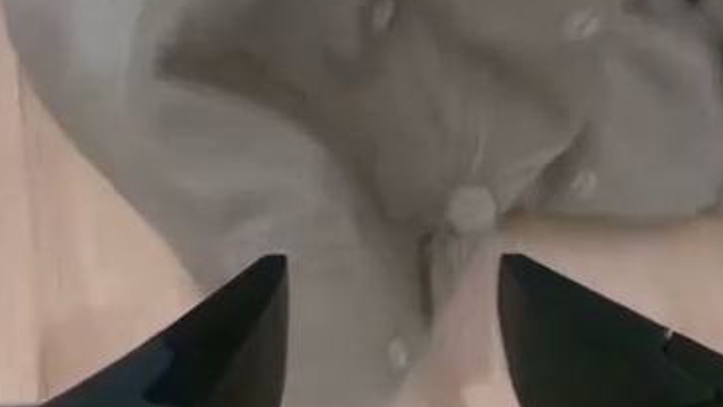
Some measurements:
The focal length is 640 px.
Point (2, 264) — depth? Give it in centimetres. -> around 23.4 cm
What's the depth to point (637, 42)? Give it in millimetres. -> around 237 mm
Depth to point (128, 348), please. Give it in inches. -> around 9.0 in
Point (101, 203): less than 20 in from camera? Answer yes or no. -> yes
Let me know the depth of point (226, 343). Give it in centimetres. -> around 7.4 cm
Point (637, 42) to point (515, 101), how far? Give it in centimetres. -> around 5.0 cm
